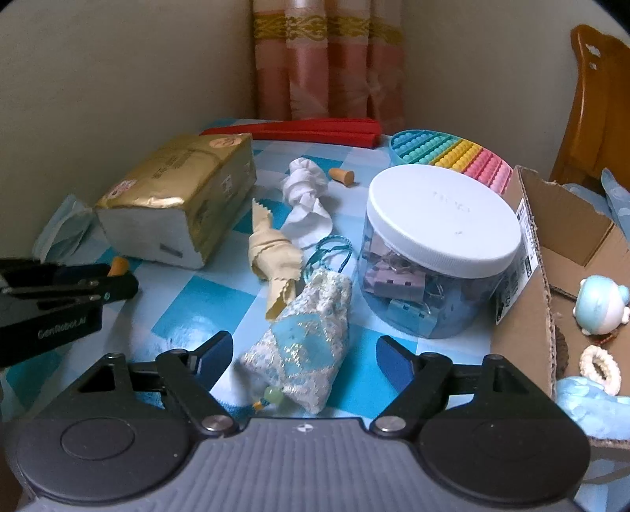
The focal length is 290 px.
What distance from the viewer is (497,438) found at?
47 millimetres

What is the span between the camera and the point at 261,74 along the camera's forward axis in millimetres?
517

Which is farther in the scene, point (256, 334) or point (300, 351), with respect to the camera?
point (256, 334)

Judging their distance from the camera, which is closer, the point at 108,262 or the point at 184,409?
the point at 184,409

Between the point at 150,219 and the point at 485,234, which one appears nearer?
the point at 485,234

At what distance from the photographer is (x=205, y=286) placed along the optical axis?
0.652ft

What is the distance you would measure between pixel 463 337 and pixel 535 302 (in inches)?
2.53

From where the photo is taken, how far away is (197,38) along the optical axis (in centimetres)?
34.4

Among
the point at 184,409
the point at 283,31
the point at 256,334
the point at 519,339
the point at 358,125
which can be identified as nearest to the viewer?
the point at 184,409

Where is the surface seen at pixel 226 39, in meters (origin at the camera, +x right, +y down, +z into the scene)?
(-0.150, -0.432, 0.408)

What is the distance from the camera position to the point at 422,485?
41 mm

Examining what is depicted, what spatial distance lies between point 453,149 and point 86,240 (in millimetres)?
478

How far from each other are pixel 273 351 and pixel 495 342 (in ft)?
0.427

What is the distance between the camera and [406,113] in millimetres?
916

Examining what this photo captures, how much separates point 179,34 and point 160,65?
0.064 meters

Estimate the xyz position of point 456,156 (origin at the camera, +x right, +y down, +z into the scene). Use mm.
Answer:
(204, -154, 343)

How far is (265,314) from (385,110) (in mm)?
837

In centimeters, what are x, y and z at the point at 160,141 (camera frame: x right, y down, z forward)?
(-22.2, -19.5, 37.4)

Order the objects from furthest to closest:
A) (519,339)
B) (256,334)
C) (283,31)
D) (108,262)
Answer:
(283,31) → (108,262) → (256,334) → (519,339)

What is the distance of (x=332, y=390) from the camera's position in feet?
0.483

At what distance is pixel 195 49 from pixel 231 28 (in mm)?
118

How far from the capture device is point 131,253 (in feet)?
0.690

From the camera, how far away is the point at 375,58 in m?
0.564
